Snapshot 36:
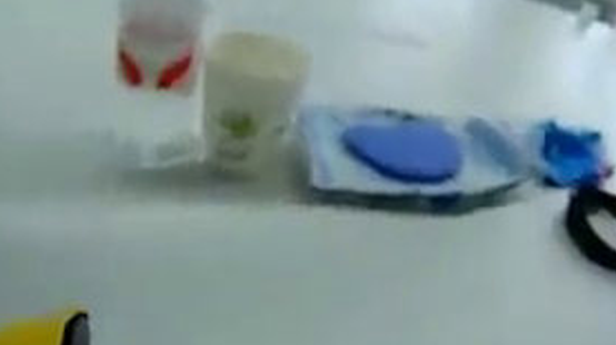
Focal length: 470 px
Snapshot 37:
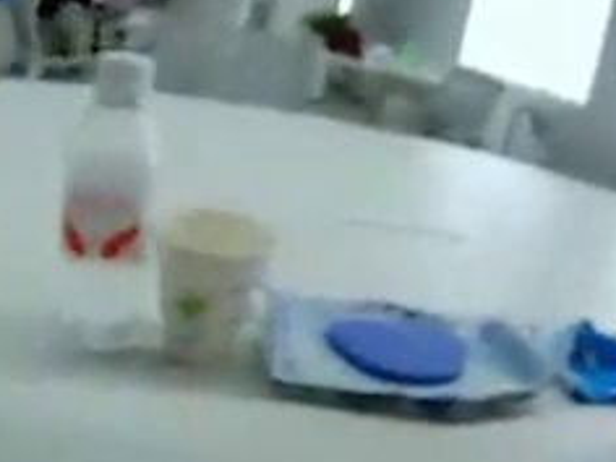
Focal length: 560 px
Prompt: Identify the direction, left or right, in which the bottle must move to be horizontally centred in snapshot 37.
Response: right

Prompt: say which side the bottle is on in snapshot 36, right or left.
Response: left

